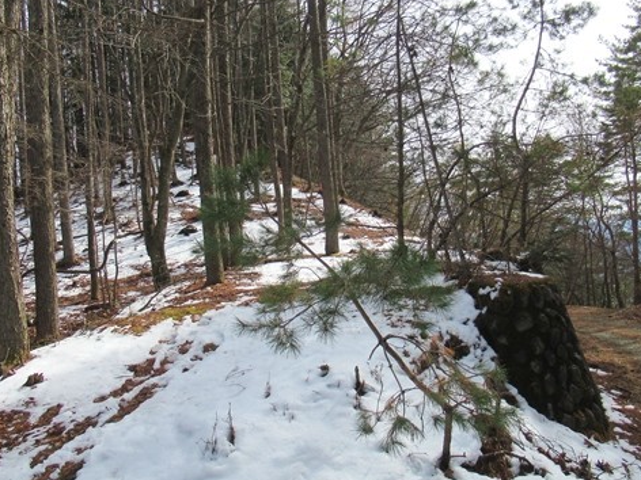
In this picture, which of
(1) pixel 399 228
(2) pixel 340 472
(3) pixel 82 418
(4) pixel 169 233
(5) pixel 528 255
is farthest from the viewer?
(4) pixel 169 233

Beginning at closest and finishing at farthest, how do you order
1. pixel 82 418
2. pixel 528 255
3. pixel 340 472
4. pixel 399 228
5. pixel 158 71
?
pixel 340 472 < pixel 82 418 < pixel 399 228 < pixel 528 255 < pixel 158 71

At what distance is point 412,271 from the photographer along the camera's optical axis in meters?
3.50

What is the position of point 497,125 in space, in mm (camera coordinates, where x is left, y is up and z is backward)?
(-3214, 2083, -9575)

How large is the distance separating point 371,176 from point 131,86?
1444 cm

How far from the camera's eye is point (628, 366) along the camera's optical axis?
743 cm

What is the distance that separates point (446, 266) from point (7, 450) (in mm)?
4426

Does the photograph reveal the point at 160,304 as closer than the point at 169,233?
Yes

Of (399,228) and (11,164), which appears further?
(399,228)

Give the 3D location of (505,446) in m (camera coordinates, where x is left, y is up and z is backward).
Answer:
(-1.41, -1.57, -4.07)

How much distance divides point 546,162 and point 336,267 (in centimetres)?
499

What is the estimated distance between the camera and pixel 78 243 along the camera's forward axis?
18.8 metres

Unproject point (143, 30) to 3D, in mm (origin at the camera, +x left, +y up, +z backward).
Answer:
(2182, 2585, -6498)

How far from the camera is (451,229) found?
236 inches

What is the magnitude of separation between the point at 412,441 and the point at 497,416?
0.85 metres

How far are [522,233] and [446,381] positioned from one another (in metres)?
5.47

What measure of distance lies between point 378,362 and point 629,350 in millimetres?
5914

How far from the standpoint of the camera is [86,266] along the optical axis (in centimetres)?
1545

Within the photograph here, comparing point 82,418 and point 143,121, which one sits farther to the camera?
point 143,121

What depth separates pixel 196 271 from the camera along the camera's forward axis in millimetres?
11844

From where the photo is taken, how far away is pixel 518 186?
293 inches

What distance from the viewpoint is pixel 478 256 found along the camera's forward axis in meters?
6.33

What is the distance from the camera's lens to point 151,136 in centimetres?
1283
